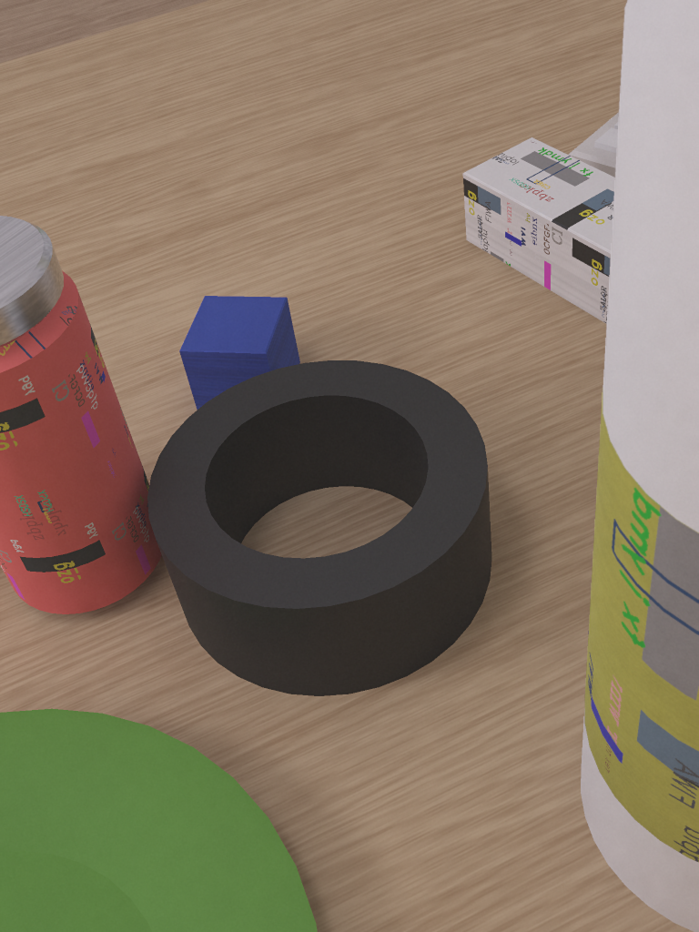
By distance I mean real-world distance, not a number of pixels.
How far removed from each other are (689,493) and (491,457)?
0.240m

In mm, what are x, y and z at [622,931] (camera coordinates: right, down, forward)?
(74, 127, 295)

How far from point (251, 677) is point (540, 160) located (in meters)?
0.283

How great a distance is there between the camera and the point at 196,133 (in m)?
0.644

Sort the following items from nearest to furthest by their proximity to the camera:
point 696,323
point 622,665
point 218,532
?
point 696,323, point 622,665, point 218,532

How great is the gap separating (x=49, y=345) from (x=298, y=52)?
455mm

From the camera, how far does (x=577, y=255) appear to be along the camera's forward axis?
0.466 meters

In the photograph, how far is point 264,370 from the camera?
0.438m

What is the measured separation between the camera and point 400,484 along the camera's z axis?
1.344ft

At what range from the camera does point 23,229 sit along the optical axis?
0.327m

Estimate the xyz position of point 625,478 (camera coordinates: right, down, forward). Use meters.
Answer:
(0.052, 0.002, 0.205)

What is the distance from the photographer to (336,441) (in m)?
0.408

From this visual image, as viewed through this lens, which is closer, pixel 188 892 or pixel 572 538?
pixel 188 892

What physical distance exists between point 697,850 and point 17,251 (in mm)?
246

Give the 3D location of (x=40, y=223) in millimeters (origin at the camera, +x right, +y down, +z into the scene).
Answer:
(-169, -133, 593)

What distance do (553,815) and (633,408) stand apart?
17.2cm

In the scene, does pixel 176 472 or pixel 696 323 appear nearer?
pixel 696 323

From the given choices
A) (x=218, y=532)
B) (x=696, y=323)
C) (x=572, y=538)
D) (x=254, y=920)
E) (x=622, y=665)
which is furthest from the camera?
(x=572, y=538)

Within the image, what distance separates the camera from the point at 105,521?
1.202 feet

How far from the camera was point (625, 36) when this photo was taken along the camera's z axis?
0.526 feet

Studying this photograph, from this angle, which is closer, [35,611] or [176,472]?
[176,472]

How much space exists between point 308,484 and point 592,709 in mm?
175

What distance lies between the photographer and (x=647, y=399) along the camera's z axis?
185 mm
